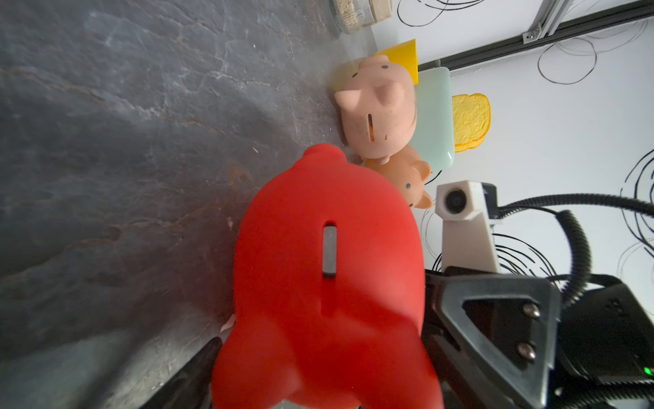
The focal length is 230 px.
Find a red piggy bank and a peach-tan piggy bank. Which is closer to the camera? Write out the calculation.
Red piggy bank: pixel (323, 345), depth ~ 7.6 cm
Peach-tan piggy bank: pixel (375, 101), depth ~ 26.8 cm
Depths: 7.6 < 26.8
Closer to the camera: red piggy bank
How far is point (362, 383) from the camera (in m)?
0.072
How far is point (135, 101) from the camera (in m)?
0.096
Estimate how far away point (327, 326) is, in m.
0.077
